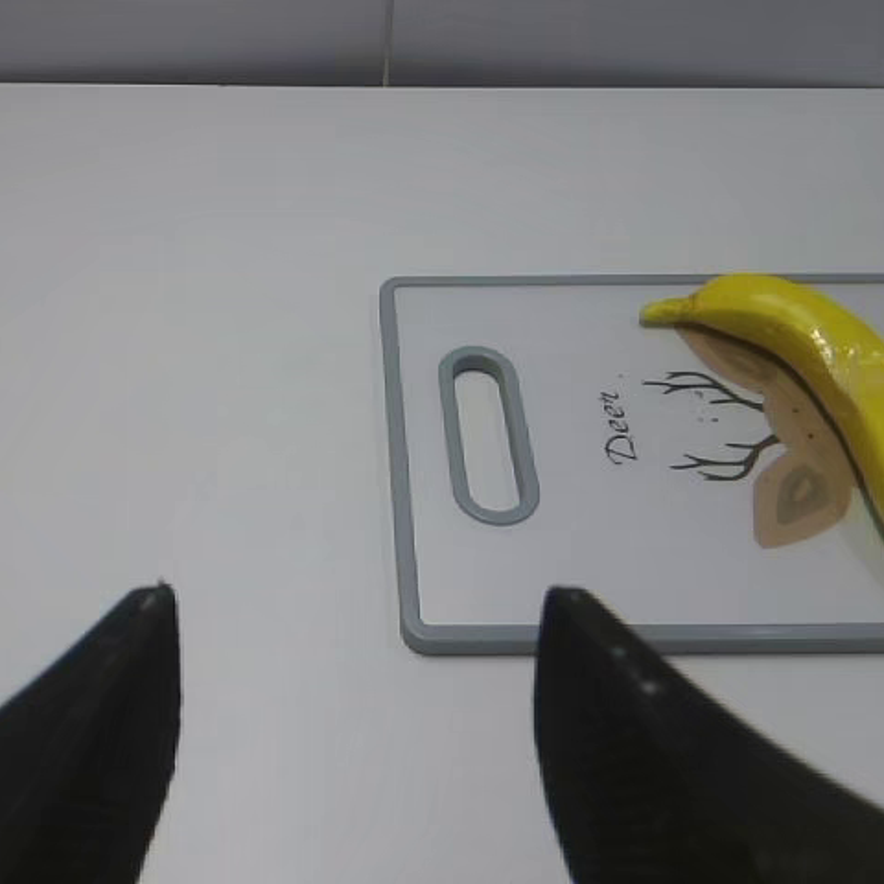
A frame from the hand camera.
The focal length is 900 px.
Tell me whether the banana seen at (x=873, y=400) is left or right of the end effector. right
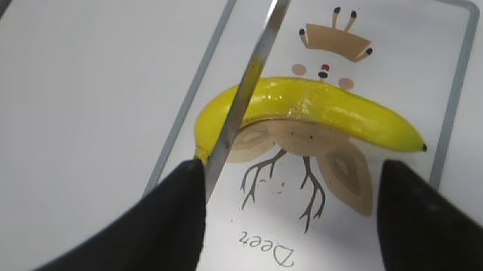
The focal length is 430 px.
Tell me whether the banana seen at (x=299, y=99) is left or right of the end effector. right
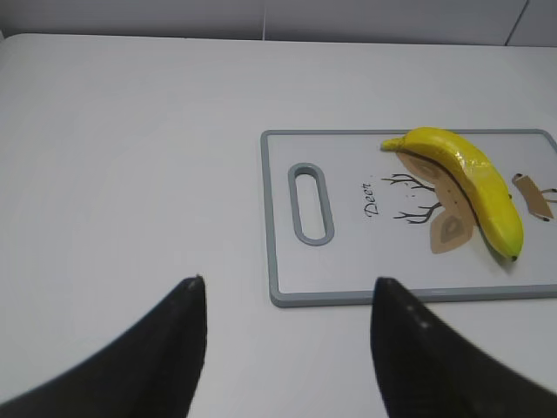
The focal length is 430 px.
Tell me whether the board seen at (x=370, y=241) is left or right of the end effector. right
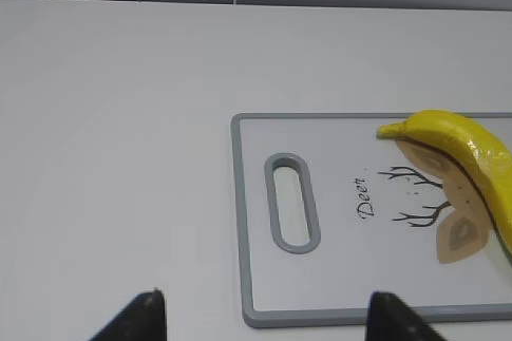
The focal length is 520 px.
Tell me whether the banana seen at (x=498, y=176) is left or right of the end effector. right
